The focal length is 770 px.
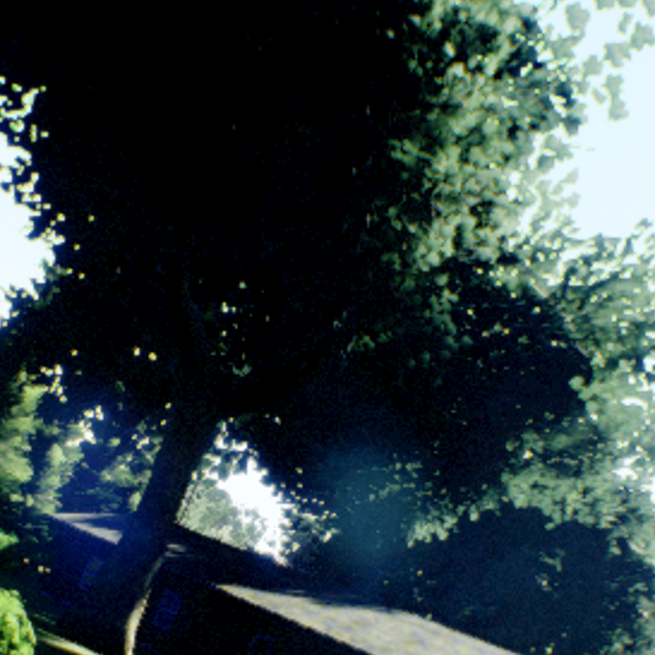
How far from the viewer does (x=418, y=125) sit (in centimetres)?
1942

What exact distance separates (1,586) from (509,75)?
25726mm

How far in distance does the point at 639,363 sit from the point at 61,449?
3227 centimetres

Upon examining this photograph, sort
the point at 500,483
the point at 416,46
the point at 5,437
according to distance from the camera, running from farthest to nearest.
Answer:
the point at 5,437 → the point at 500,483 → the point at 416,46

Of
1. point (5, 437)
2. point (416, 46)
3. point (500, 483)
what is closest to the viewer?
point (416, 46)

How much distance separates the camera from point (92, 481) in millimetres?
47682

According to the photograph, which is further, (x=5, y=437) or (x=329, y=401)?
(x=5, y=437)

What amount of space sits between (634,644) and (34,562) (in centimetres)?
3318

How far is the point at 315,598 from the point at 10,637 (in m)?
23.3

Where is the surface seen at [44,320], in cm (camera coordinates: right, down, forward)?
(-1160, -14, 3107)

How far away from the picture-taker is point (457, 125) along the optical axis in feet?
61.5

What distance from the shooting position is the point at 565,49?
24.5 m

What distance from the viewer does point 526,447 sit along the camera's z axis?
2471 centimetres

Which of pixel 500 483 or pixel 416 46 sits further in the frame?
pixel 500 483

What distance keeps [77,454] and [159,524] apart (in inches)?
832

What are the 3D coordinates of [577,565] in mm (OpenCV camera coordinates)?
(13827, 13465, 42558)

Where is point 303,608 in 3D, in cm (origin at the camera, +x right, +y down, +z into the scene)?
(-91, 1092, 2823)

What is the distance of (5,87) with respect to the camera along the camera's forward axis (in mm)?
22266

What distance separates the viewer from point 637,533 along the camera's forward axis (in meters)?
42.9

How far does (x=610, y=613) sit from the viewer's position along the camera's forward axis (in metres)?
42.5

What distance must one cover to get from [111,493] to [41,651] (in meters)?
31.6

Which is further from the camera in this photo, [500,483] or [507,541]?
[507,541]

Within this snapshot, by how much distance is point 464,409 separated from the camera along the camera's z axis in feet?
82.9
